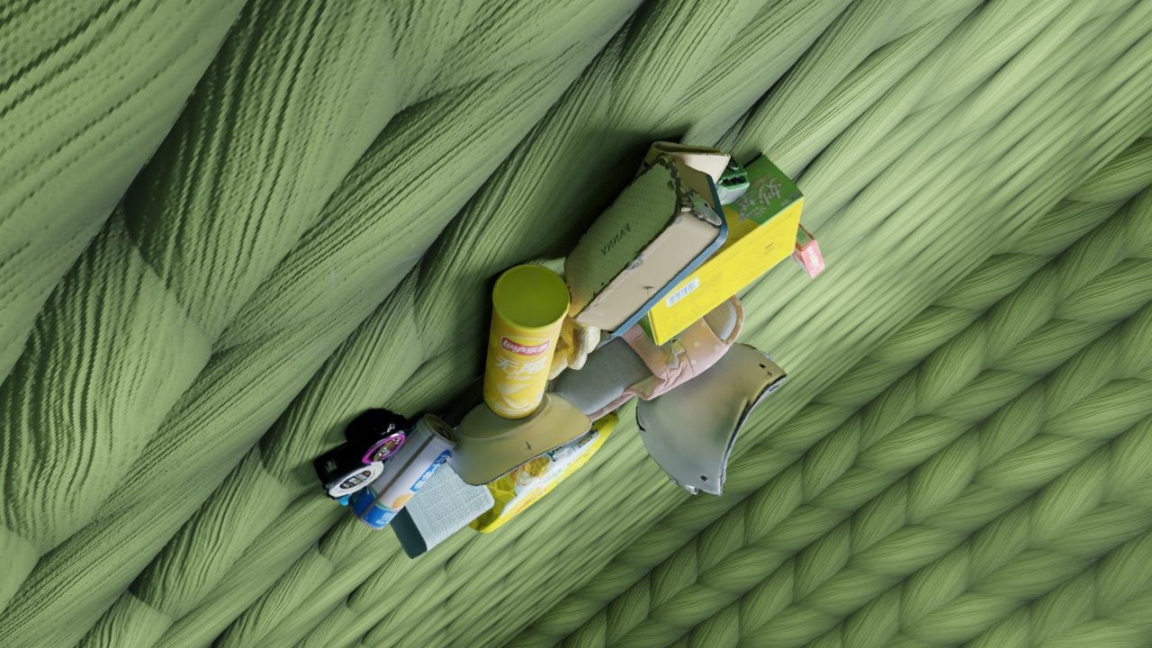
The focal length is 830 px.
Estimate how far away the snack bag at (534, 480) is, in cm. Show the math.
Edges: (469, 523), (615, 426)
Real size across the line of sight ≈ 25.5 cm
Size in pixels = √((615 − 469)² + (523 − 426)²) = 175 px
Distance from the camera = focal length × real size ÷ size in pixels = 830 × 25.5 ÷ 175 = 120.9 cm
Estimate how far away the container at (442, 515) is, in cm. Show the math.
Edges: (401, 545), (486, 486)
Real size across the line of sight ≈ 13.3 cm
Size in pixels = √((486 − 401)² + (545 − 486)²) = 103 px
Distance from the camera = focal length × real size ÷ size in pixels = 830 × 13.3 ÷ 103 = 107.2 cm
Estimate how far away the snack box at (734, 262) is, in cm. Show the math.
Edges: (777, 166), (657, 344)
Real size across the line of sight ≈ 24.6 cm
Size in pixels = √((777 − 657)² + (344 − 166)²) = 215 px
Distance from the camera = focal length × real size ÷ size in pixels = 830 × 24.6 ÷ 215 = 95.0 cm
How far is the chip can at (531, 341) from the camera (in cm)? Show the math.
Edges: (534, 264), (518, 419)
Real size across the line of sight ≈ 15.8 cm
Size in pixels = √((534 − 518)² + (419 − 264)²) = 156 px
Distance from the camera = focal length × real size ÷ size in pixels = 830 × 15.8 ÷ 156 = 84.1 cm
